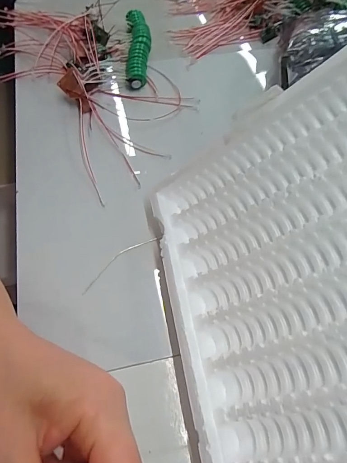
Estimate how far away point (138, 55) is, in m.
0.484
